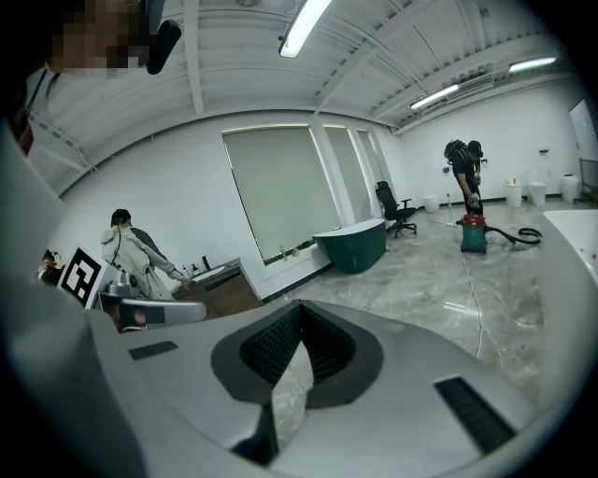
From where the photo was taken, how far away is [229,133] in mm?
1765

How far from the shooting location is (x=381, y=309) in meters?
1.14

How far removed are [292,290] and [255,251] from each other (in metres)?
0.81

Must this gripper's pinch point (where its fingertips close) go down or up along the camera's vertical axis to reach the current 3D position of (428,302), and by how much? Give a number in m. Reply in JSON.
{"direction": "down", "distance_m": 0.551}

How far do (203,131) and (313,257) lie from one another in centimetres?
253.8

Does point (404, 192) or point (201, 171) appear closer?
point (201, 171)

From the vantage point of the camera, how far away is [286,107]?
1.85 metres

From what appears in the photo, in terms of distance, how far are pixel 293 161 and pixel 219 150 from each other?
1.20 metres

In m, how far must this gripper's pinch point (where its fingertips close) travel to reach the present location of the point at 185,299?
1.56

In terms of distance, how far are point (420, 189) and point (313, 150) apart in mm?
3825

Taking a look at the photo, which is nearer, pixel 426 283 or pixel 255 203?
pixel 426 283

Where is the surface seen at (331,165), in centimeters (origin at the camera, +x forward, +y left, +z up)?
(243.9, -53.1, 127.8)

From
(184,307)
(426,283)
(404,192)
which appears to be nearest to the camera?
(184,307)

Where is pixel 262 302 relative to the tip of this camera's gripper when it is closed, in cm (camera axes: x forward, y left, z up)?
(175.9, 56.5, -90.1)

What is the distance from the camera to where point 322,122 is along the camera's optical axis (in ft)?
7.85

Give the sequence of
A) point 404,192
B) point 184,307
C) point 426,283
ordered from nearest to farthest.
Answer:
point 184,307 → point 426,283 → point 404,192

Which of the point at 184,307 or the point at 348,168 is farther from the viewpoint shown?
the point at 348,168

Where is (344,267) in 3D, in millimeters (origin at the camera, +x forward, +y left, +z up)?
(1928, -590, -459)

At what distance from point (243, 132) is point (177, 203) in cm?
146.7

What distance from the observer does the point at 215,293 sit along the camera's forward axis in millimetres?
1183

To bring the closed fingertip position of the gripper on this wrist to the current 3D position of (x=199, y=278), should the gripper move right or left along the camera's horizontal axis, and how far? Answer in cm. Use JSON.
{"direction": "left", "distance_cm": 104.7}

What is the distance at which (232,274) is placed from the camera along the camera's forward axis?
4.194 feet

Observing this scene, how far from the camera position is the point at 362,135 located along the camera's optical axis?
10.085 feet

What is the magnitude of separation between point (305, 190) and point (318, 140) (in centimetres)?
105.7

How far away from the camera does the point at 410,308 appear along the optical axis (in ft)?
3.25

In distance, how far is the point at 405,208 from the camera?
266.0cm

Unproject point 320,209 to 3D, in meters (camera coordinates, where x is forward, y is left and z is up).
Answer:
(2.497, -0.315, 0.454)
